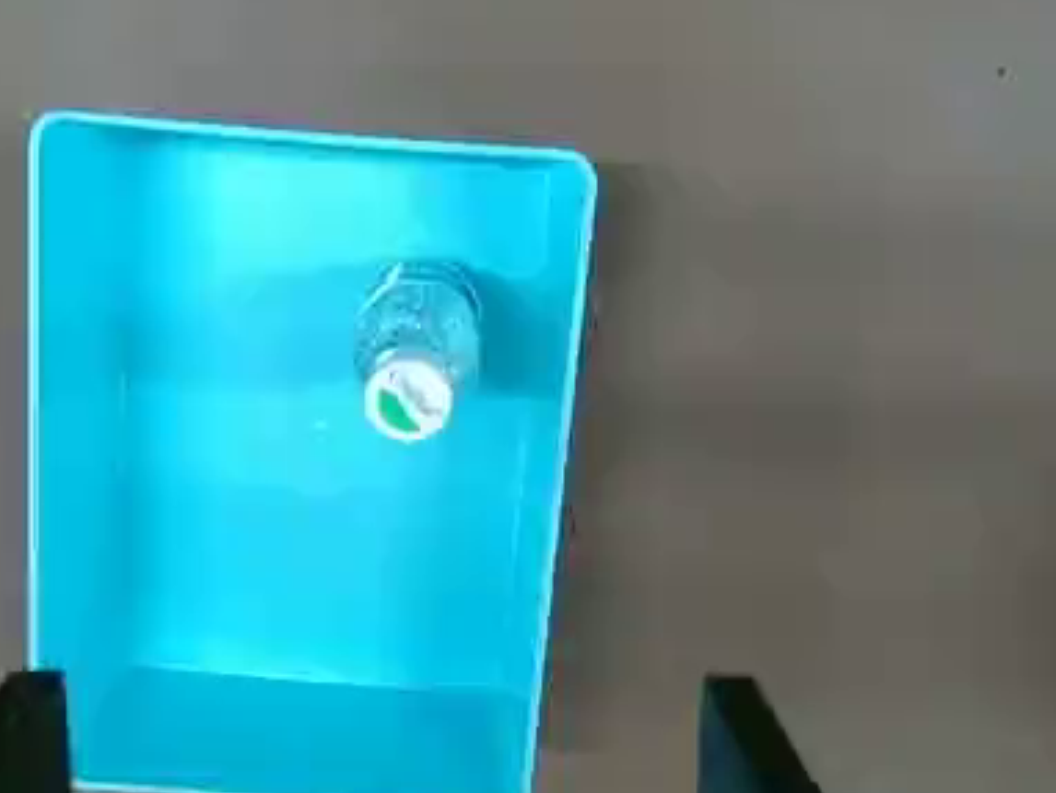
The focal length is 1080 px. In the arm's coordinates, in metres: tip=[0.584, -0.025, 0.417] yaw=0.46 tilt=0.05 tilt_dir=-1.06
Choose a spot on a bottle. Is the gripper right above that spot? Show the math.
Bottle: at (421, 313)
Spot straight below the gripper: (434, 368)
Offset right in the picture: about -0.008 m
Offset up in the picture: about 0.012 m
Picture right, in the arm's axes = (cos(yaw), sin(yaw)) = (cos(0.46), sin(0.46)) = (0.896, 0.444)
Picture up, in the arm's axes = (-sin(yaw), cos(yaw)) = (-0.444, 0.896)
Move = offset right * picture right + offset up * picture up = -0.008 * (0.896, 0.444) + 0.012 * (-0.444, 0.896) = (-0.012, 0.007) m
Target = tip + move = (0.584, -0.025) + (-0.012, 0.007) = (0.572, -0.018) m
Distance to move = sqrt((-0.012)^2 + 0.007^2) = 0.014 m
Lined up (within 0.02 m)? 0.014 < 0.02, so yes
